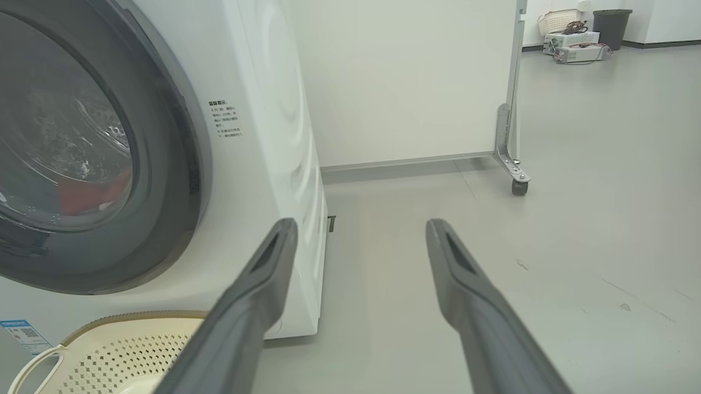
**Question:** Need to know the nearer one: pixel (411,104) or pixel (566,106).
A) pixel (566,106)
B) pixel (411,104)
**Answer:** B)

**Question:** Which is closer to the camera if you compare pixel (665,287) and pixel (660,390)?
A) pixel (660,390)
B) pixel (665,287)
**Answer:** A)

**Question:** How far off is pixel (665,287) from pixel (573,141)?
A) 0.306 meters
B) 0.649 meters
**Answer:** B)

**Question:** Can you tell how far pixel (573,141) is from the camera?
A) 1.548 meters
B) 3.106 meters
C) 1.093 meters
D) 2.193 meters
**Answer:** C)

